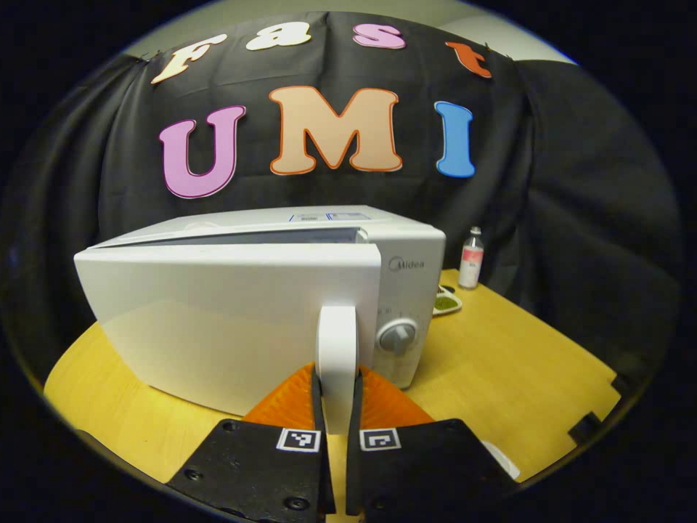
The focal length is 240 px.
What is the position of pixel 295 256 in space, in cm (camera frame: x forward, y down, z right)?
(13.2, -0.4, -3.1)

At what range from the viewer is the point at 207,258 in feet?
0.420

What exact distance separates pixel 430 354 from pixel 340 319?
1.010 feet

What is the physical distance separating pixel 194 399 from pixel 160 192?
2.242ft

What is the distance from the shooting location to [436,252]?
0.611 feet

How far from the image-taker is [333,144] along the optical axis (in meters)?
0.538

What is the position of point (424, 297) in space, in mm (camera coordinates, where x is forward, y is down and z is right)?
(204, 37, 70)

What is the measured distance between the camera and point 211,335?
14.8 centimetres

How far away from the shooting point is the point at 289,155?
0.537m

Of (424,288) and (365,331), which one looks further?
(424,288)

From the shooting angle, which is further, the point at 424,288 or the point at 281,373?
the point at 424,288

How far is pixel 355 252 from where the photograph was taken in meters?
0.137

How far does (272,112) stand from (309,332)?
645 millimetres

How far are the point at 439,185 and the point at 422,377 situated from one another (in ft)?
1.920

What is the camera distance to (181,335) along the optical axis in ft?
0.490

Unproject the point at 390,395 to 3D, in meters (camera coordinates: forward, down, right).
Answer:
(0.098, 0.076, 0.022)

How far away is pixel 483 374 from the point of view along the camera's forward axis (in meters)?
0.291

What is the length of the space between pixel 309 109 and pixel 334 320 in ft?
2.053

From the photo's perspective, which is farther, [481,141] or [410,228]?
[481,141]

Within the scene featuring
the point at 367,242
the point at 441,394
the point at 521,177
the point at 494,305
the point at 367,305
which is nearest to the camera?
the point at 367,305

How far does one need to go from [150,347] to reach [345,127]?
651mm

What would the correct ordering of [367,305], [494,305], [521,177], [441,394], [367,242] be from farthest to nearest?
[521,177]
[494,305]
[441,394]
[367,242]
[367,305]

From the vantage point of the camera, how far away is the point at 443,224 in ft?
2.206
